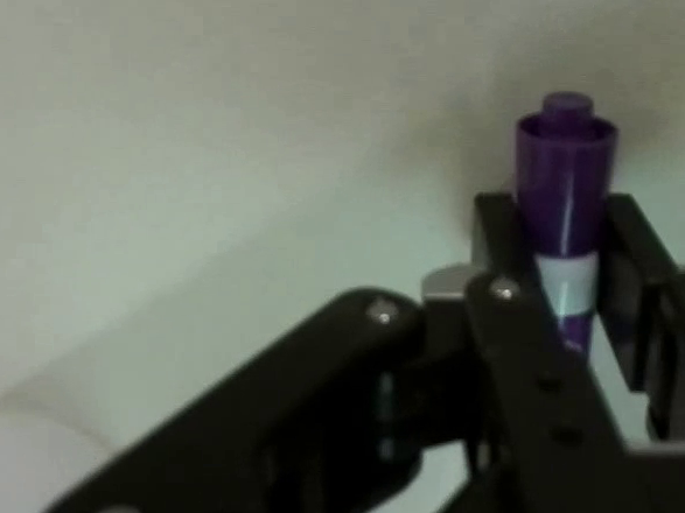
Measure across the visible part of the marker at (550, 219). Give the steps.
Physical size ≈ 1.5 cm
Edge pixels: (521, 215), (601, 226)
Apparent size = √((601 - 521)² + (226 - 215)²) = 81 px
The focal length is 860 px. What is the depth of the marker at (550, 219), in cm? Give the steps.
Depth = focal length · physical size / apparent size = 860 · 1.5 / 81 = 15.9 cm
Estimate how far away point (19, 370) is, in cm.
19.2
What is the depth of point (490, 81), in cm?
17.2
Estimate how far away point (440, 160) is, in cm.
17.8
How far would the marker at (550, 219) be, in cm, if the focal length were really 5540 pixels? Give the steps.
Depth = focal length · physical size / apparent size = 5540 · 1.5 / 81 = 102.6 cm
